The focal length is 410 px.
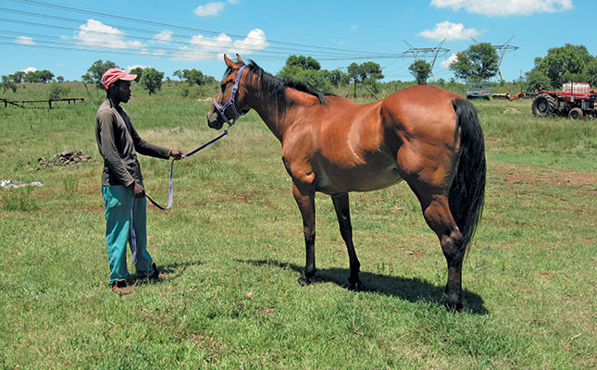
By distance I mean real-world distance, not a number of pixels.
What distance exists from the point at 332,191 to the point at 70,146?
15135mm

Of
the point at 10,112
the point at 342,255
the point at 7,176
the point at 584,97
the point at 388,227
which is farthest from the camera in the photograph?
the point at 10,112

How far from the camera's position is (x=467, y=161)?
12.0ft

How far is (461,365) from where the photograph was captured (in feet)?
9.95

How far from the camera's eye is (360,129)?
4105 mm

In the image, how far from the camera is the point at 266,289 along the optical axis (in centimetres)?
439

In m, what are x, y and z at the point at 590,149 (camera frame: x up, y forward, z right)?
(1.45, 16.50, 11.92)

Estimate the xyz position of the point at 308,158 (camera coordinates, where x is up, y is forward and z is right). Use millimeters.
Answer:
(302, 4637, 117)

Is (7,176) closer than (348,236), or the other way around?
(348,236)

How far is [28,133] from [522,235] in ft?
75.5

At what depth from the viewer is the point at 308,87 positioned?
5164mm

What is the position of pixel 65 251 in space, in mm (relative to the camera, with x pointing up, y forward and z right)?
(-922, 5641, -3248)

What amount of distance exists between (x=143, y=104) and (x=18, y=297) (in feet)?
120

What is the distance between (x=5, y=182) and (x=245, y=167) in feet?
21.9

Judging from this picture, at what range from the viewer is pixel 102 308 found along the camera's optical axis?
388 centimetres

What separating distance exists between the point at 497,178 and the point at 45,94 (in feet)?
194

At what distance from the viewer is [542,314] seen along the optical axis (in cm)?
390

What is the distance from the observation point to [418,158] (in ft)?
11.8

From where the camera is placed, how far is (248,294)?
418 centimetres

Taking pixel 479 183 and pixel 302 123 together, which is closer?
pixel 479 183

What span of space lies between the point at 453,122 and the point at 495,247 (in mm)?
3825

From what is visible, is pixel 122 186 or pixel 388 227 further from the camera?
pixel 388 227

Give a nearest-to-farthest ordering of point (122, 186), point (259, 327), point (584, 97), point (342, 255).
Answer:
1. point (259, 327)
2. point (122, 186)
3. point (342, 255)
4. point (584, 97)
